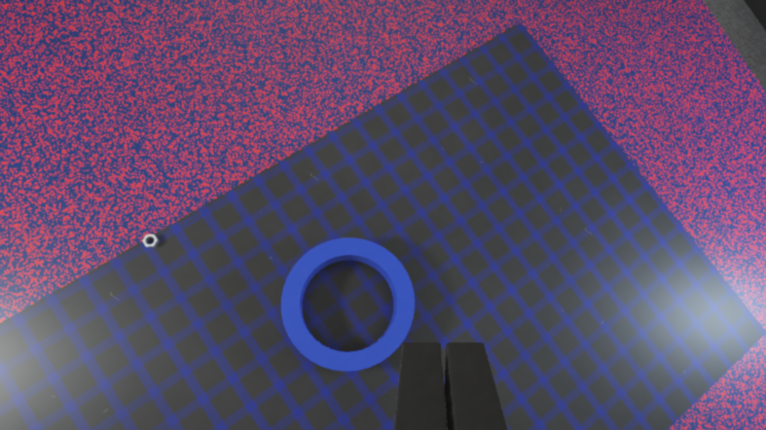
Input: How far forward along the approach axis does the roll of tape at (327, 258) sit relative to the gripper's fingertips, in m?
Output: 0.26 metres.
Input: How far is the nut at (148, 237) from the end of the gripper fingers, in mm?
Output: 359 millimetres.
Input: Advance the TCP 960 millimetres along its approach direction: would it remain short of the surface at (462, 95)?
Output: Nope.
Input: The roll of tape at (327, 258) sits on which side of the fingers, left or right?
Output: Left.
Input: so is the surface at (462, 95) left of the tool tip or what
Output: Nope.
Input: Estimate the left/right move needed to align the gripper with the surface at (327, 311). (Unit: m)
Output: 0.08 metres left.
